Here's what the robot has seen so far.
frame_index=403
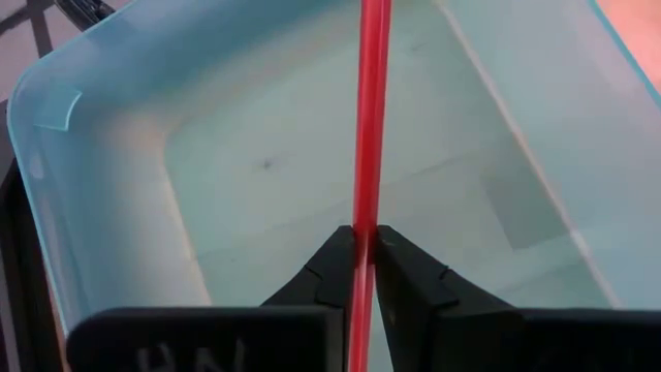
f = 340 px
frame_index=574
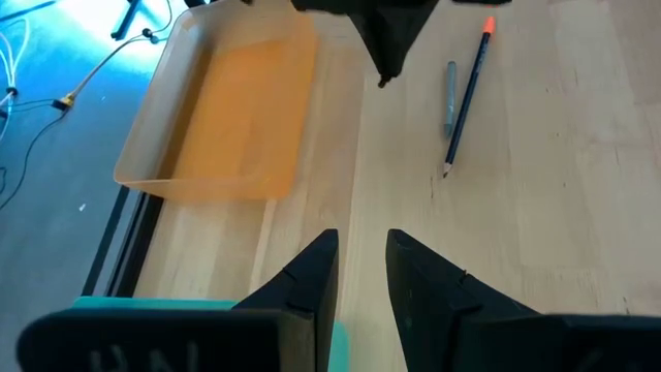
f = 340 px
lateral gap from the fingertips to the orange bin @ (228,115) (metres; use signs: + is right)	-0.146
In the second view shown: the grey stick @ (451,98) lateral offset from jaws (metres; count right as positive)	0.105
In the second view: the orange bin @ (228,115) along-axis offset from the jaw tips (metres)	0.340
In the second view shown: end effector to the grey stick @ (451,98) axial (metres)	0.241
